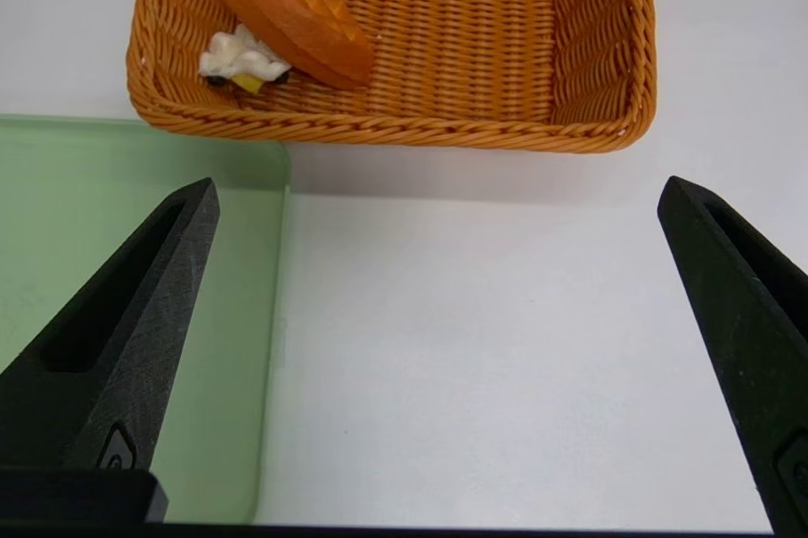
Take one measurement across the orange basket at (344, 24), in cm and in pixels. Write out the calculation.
Physical size ~ 29.7 cm
Edges: (133, 24), (653, 24)
Size in the image = 653 - 133 = 520 px
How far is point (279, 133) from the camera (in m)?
0.316
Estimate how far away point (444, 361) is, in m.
0.369
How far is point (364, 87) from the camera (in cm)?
40.5
